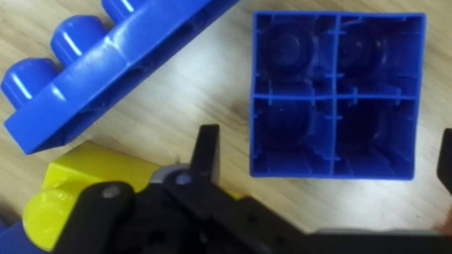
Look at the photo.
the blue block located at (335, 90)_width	62 mm
